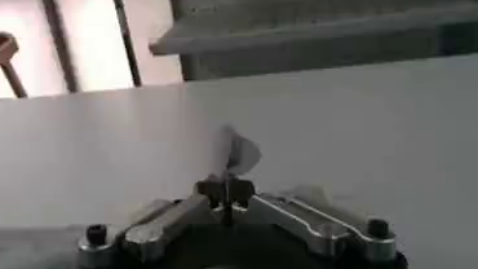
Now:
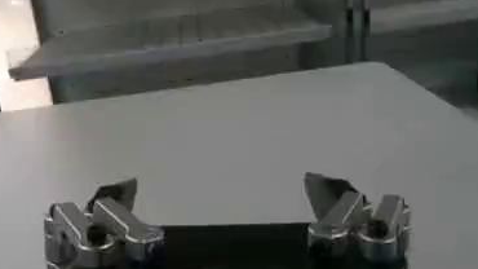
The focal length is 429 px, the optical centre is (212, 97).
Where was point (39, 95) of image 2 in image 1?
[172, 71]
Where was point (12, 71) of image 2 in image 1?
[151, 47]
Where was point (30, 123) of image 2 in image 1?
[179, 96]
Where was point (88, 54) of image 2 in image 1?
[222, 32]
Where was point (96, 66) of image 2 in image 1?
[229, 44]
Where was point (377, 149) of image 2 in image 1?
out of view
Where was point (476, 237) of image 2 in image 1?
out of view
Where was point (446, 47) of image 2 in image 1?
out of view
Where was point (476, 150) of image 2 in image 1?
out of view
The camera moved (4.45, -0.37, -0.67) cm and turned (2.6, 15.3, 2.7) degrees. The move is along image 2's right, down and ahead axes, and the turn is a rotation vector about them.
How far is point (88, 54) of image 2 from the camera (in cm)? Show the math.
Same point in image 1: (222, 32)
Lens distortion: small
With the camera's turn undone = (222, 32) rotated by (-2.6, -15.3, -2.7) degrees = (103, 53)
Disparity in x = 103 - 88 = 15 px
Pixels from centre = 103 - 212 = -109 px
Depth = (focal length * move right - pixels from centre * move ahead) / disparity = (429 * 4.45 - (-109) * (-0.67)) / 15 = (1909.05 - 73.03) / 15 = 1836.02 / 15 = 122.4 cm
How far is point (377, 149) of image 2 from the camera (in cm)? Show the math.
Same point in image 1: out of view, so can't triangulate
Depth: about 42.2 cm
